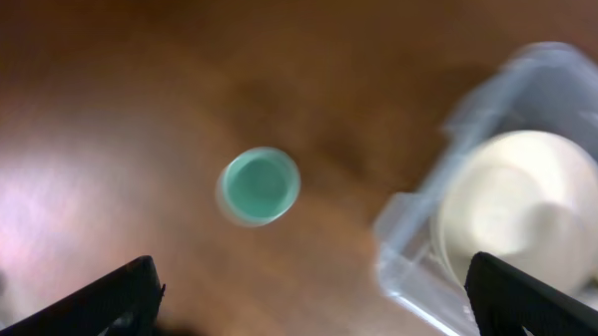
Q: Where does the white bowl at 526,210 sit, left or right, with respect to the gripper? Answer in a sentence.
A: The white bowl at 526,210 is positioned to the gripper's right.
Q: Where does the container at 552,95 sit, left or right, with respect to the gripper? Tell me briefly.
A: The container at 552,95 is positioned to the gripper's right.
Q: how far do I still have to push forward to be even with the container at 552,95
Answer in centimetres. Answer in a sentence.
A: Moving straight along its axis, the tool tip reaches the level of the container at 552,95 after 26.8 centimetres.
Q: How far is the white bowl at 526,210 from where the picture was taken? Answer in centimetres. Answer in a sentence.
A: The white bowl at 526,210 has a depth from the camera of 40.8 centimetres.
